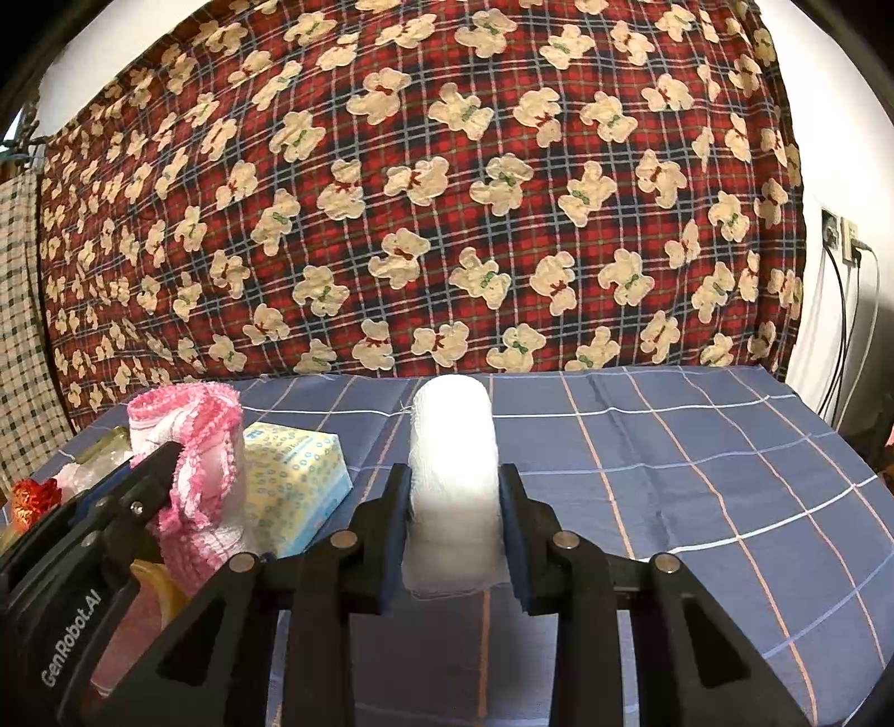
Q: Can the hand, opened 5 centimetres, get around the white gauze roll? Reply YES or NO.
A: YES
